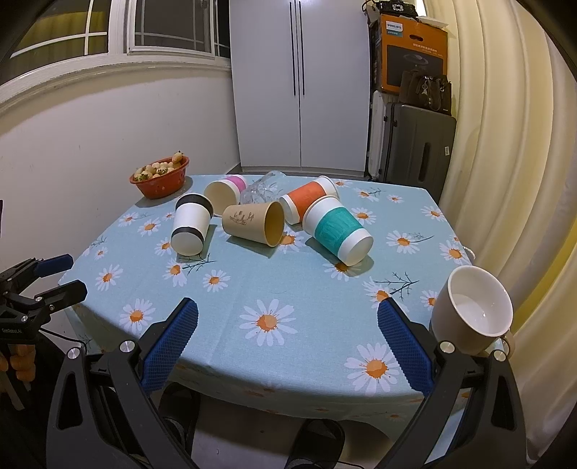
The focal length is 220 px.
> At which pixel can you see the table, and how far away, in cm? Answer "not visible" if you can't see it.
column 231, row 364, 20.1 centimeters
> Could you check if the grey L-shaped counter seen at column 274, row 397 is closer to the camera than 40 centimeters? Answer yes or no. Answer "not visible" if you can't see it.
not visible
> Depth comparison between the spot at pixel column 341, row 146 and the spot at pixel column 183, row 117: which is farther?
The spot at pixel column 341, row 146.
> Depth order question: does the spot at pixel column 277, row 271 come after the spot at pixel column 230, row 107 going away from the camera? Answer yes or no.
No.
